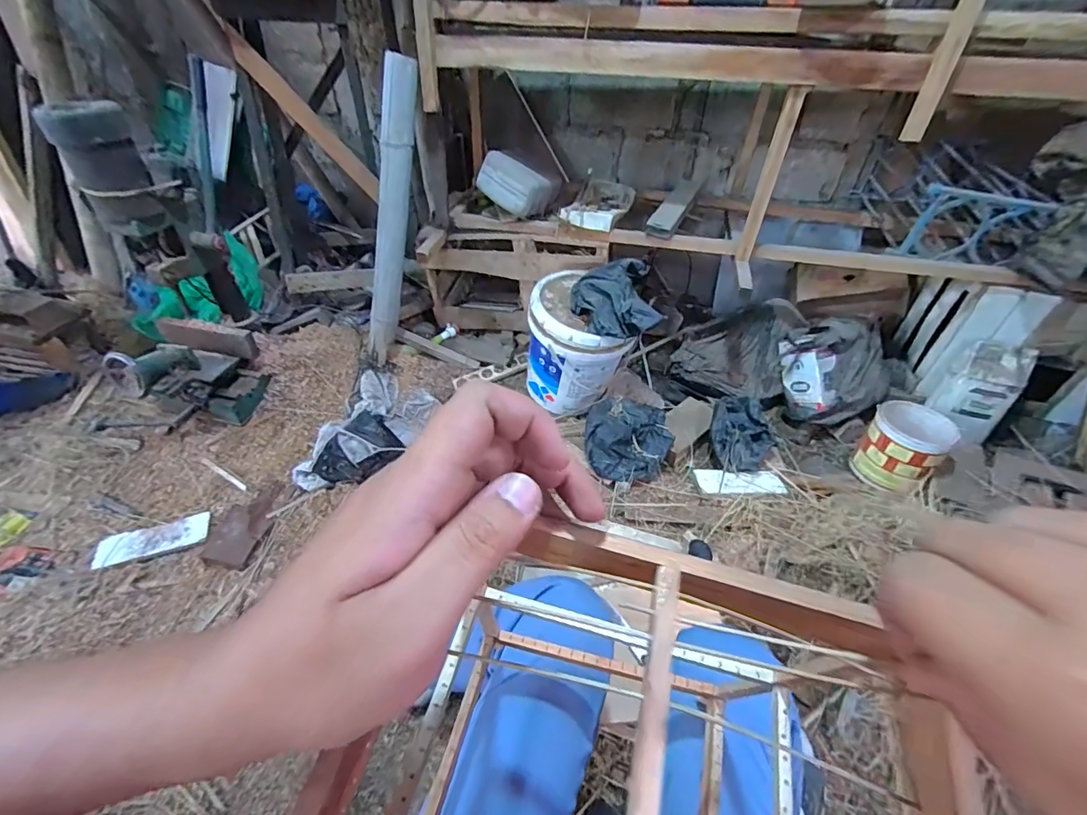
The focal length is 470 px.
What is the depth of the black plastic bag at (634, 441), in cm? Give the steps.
Endpoints: (584, 439), (674, 439)
True size ≈ 24.8 cm
Apparent size = 674 − 584 = 90 px
Depth = focal length × true size ÷ apparent size = 470 × 24.8 ÷ 90 = 129.5 cm
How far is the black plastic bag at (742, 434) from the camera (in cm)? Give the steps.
Endpoints: (742, 397), (742, 472)
True size ≈ 20.9 cm
Apparent size = 472 − 397 = 75 px
Depth = focal length × true size ÷ apparent size = 470 × 20.9 ÷ 75 = 131.0 cm
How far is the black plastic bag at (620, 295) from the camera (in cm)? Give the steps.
Endpoints: (572, 312), (659, 312)
True size ≈ 22.3 cm
Apparent size = 659 − 572 = 87 px
Depth = focal length × true size ÷ apparent size = 470 × 22.3 ÷ 87 = 120.5 cm
